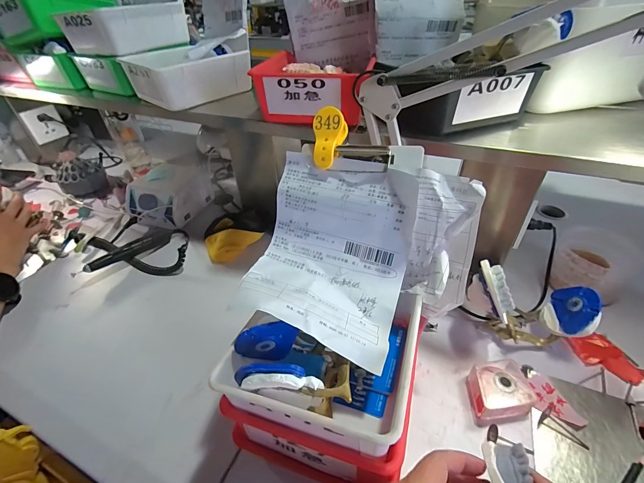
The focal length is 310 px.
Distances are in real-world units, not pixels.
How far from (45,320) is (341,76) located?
564 millimetres

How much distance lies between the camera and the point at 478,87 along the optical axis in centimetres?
34.8

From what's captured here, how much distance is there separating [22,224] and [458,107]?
733mm

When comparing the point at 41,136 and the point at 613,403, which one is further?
the point at 41,136

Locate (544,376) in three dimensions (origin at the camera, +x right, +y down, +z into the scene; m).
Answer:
(0.280, 0.169, 0.388)

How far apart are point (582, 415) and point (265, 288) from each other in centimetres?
39.0

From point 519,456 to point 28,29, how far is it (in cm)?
95.6

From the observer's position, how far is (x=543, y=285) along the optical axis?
19.28 inches

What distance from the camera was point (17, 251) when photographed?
53.4cm

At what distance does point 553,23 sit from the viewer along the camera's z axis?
331mm

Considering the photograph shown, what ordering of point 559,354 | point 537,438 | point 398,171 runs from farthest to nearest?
point 559,354 → point 537,438 → point 398,171

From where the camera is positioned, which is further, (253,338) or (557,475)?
(557,475)

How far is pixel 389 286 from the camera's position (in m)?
0.309

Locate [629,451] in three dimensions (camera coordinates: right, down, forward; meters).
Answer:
(0.320, 0.219, 0.321)

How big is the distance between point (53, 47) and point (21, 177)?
41.1cm

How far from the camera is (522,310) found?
46.3 centimetres

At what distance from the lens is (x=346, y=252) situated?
32.7 cm

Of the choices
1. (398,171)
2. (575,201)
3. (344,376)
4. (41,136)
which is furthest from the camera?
(41,136)

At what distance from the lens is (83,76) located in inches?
23.03

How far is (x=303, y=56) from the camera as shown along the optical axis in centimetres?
51.1

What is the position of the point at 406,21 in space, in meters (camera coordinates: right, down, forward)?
(0.117, -0.306, 0.429)

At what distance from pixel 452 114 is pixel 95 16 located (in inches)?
21.59

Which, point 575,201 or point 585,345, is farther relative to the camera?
point 575,201
